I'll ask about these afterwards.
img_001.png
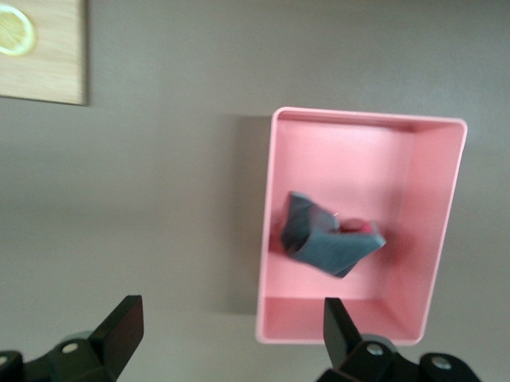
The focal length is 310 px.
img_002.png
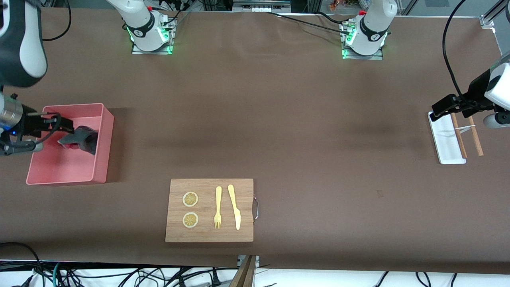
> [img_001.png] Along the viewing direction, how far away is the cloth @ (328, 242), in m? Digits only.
0.40
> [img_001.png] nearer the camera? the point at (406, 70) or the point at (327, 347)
point at (327, 347)
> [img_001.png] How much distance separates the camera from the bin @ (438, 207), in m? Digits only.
0.43
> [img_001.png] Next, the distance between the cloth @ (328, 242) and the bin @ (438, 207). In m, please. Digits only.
0.17
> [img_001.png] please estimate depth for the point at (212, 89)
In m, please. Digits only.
0.45
